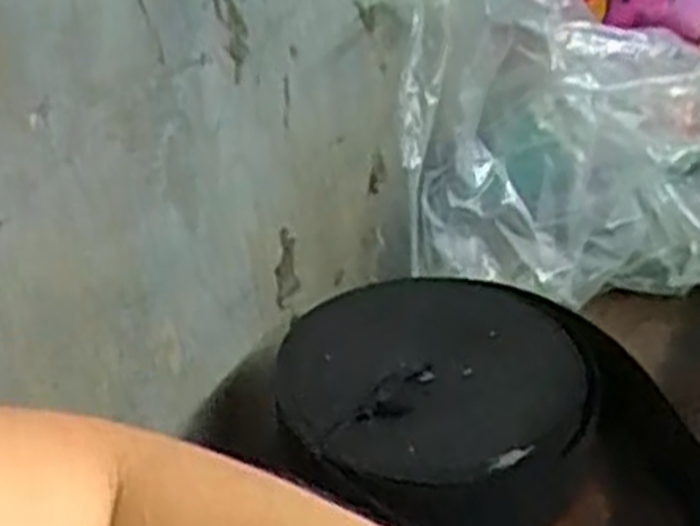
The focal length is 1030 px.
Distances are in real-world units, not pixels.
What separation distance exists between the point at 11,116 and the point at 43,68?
32 mm

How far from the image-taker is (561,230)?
0.87 m

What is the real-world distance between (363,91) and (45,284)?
377 millimetres

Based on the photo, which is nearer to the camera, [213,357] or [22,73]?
[22,73]

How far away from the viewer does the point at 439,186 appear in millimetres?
802

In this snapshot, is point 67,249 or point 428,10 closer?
point 67,249

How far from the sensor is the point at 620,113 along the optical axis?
878 millimetres

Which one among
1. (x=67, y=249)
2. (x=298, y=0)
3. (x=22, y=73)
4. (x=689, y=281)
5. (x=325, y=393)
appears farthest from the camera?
(x=689, y=281)

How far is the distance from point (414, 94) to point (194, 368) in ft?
0.86

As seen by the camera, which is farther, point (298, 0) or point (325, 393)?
point (298, 0)

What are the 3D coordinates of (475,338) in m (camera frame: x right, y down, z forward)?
(0.088, 0.053, 0.718)

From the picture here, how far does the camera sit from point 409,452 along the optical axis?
2.069 ft

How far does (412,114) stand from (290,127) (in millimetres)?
97

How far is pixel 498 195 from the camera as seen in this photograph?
85.3 centimetres

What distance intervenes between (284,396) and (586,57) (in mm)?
418

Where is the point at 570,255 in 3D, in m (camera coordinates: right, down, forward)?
(0.184, -0.006, 0.858)

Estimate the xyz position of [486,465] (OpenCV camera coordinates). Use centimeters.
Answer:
(8.3, 12.2, 62.1)

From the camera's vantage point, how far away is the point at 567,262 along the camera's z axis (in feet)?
2.77

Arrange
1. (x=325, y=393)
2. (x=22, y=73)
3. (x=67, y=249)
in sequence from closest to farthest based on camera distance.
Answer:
(x=22, y=73) → (x=67, y=249) → (x=325, y=393)

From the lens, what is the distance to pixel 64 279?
23.99 inches

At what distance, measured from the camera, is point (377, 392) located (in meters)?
0.67

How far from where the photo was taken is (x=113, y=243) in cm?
63.5

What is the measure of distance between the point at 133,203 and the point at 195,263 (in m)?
0.08
